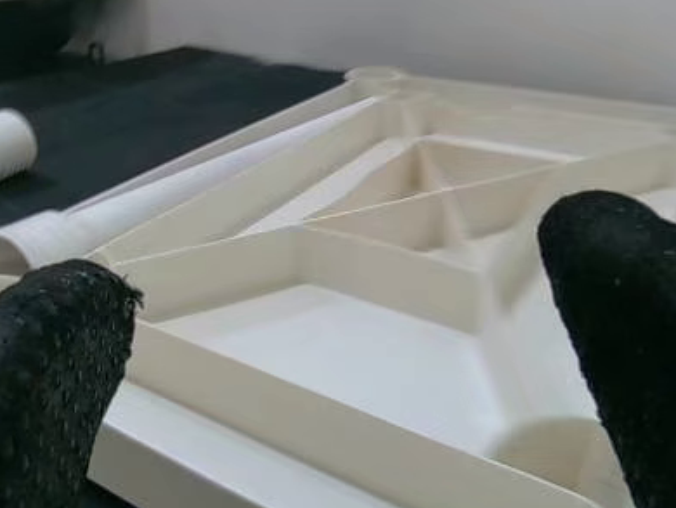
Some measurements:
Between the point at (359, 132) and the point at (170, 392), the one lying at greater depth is the point at (359, 132).
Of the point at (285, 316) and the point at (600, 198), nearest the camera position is the point at (600, 198).
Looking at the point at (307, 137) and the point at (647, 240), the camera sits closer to the point at (647, 240).
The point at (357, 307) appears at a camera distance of 14 inches.
